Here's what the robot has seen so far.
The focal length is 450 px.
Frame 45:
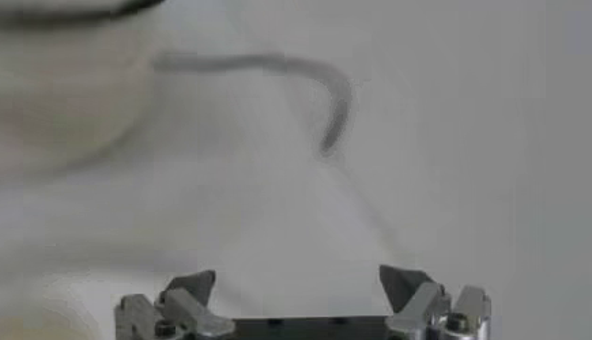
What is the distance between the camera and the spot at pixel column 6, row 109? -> 397 millimetres
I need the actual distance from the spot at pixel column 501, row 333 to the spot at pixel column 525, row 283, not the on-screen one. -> 75 millimetres
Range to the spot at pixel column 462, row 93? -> 524 millimetres
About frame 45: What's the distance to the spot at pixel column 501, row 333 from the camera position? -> 430 millimetres
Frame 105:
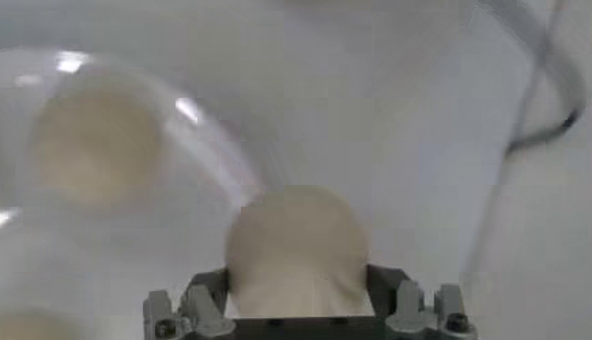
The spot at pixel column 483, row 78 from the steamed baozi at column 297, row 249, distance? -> 315 millimetres
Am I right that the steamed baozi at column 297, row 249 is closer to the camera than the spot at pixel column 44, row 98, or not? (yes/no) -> yes
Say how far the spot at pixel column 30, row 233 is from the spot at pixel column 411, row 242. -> 313 millimetres
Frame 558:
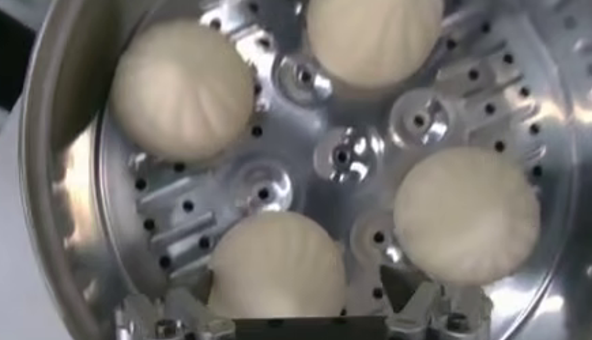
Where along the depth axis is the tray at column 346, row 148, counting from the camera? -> 260 millimetres
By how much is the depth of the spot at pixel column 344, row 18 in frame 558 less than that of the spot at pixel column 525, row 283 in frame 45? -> 243 millimetres
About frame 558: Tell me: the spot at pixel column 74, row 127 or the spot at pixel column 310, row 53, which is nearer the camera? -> the spot at pixel column 74, row 127
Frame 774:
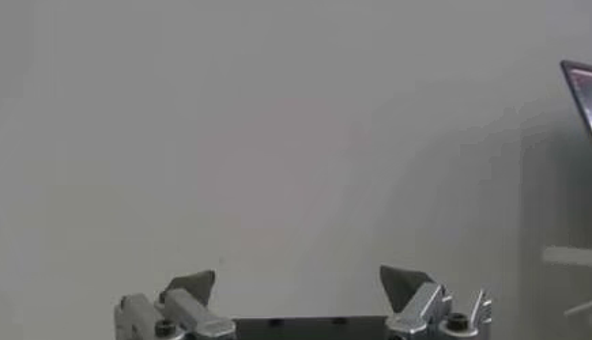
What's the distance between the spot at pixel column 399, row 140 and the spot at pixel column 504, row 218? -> 180 millimetres
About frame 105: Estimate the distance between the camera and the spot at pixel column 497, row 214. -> 446 millimetres
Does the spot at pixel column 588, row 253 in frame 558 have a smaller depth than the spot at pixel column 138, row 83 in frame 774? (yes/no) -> yes
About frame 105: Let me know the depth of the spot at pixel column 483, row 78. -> 448 millimetres
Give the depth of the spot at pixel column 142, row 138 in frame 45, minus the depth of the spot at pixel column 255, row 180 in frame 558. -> 178 millimetres
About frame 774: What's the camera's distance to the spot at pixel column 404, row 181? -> 576 millimetres
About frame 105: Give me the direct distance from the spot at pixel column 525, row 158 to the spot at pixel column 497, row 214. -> 67 millimetres
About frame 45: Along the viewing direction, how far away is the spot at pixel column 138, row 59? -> 511 millimetres
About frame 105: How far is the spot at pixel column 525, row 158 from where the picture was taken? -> 460 millimetres
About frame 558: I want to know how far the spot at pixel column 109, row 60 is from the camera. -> 234 millimetres
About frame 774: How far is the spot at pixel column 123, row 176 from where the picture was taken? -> 495 millimetres
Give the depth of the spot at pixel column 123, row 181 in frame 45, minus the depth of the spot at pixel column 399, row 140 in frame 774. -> -187 millimetres
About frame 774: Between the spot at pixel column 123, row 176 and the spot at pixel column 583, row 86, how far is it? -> 565 millimetres
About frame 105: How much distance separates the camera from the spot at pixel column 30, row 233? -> 312 millimetres
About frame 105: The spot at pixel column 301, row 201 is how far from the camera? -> 240 millimetres
